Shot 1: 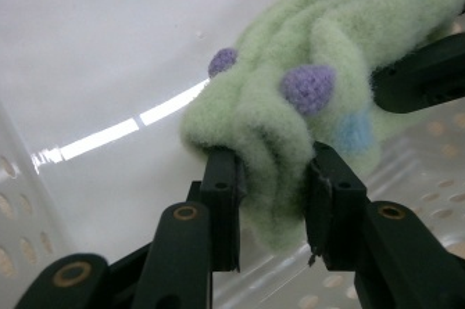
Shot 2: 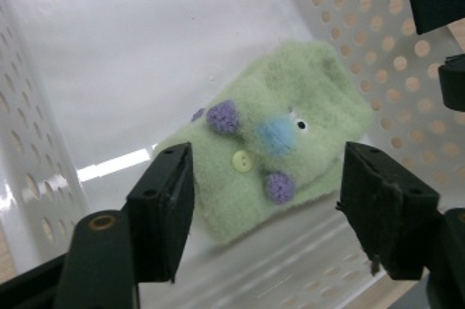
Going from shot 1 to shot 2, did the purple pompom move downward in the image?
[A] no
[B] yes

B

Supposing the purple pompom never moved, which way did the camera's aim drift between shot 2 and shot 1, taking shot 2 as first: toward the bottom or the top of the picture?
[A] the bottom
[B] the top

A

